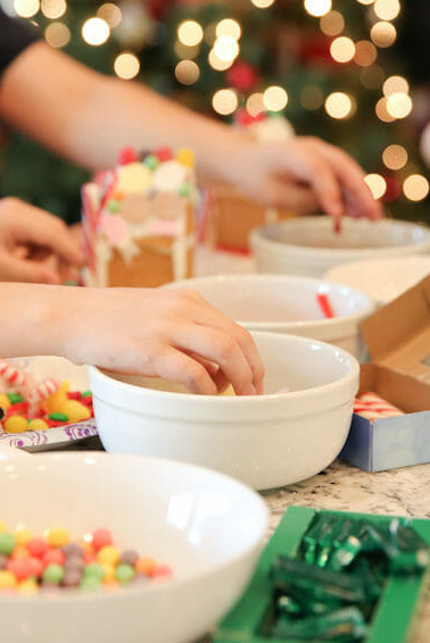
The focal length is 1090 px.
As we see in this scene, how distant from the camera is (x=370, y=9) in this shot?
407 cm

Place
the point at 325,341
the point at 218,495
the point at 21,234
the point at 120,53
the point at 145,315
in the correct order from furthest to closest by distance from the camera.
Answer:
the point at 120,53 → the point at 21,234 → the point at 325,341 → the point at 145,315 → the point at 218,495

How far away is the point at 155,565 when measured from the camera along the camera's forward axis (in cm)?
67

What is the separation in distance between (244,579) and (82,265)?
738 millimetres

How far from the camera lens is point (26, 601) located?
55 centimetres

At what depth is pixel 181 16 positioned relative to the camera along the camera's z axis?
3.49m

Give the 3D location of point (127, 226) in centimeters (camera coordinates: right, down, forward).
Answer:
(-10, -11, 130)

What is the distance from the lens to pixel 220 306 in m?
1.15

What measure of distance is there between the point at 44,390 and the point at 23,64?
0.88 m

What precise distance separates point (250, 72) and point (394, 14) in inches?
30.4

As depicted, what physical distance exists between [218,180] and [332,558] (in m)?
1.00

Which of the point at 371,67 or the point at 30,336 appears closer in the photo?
the point at 30,336

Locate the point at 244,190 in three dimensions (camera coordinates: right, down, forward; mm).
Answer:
(42, -190, 1566)

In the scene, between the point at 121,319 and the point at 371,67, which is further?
the point at 371,67

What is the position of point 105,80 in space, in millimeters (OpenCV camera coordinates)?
(-178, -393, 1754)

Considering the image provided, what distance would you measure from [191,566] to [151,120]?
112 centimetres

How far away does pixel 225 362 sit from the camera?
0.81 meters

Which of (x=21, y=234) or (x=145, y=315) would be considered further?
(x=21, y=234)

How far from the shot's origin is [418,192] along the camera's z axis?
159 inches

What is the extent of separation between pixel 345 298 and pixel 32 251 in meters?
0.42

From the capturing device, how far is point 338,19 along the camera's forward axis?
151 inches

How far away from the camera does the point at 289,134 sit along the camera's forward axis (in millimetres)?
1684

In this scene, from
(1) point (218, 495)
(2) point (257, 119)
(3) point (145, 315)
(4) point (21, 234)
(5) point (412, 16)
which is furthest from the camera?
(5) point (412, 16)
